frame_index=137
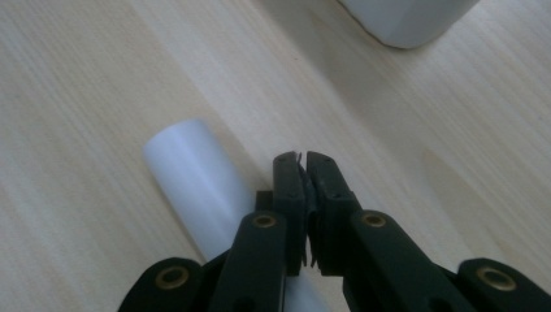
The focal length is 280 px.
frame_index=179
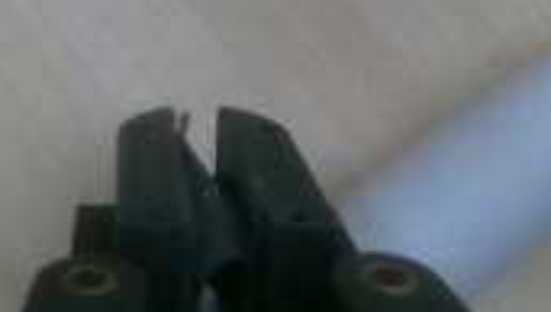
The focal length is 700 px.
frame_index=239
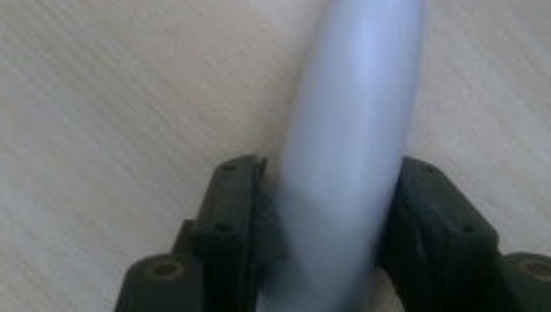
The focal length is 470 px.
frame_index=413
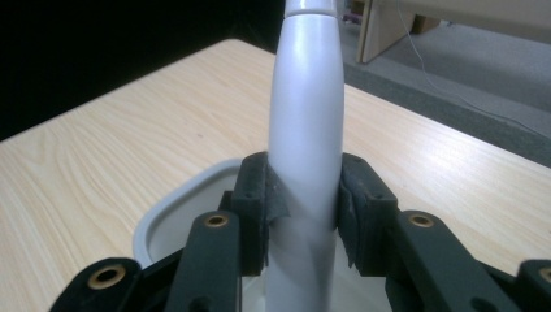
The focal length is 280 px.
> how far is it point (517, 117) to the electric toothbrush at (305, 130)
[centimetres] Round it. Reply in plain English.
Best guess: 151 centimeters.
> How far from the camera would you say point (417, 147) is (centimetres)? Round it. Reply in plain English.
Estimated at 31 centimeters.
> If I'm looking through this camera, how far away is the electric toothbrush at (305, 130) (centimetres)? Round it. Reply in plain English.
Somewhere near 9 centimeters.
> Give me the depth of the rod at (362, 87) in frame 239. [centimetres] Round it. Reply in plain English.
Roughly 8 centimeters from the viewpoint.
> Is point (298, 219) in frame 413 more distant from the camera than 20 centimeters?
No
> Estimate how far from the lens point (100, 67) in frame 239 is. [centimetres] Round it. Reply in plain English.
Roughly 11 centimeters.
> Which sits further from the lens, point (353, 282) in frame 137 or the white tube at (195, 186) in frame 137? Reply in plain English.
The white tube at (195, 186) in frame 137, I'd say.
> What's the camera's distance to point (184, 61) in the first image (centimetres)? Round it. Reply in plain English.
The depth is 13 centimeters.
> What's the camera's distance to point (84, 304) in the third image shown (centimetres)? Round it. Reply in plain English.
It's roughly 12 centimeters from the lens.
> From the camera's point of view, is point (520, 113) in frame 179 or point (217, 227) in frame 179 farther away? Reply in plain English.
point (520, 113) in frame 179
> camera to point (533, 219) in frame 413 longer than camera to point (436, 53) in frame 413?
No
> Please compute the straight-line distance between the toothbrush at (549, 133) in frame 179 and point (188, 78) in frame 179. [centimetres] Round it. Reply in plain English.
It's about 7 centimeters.
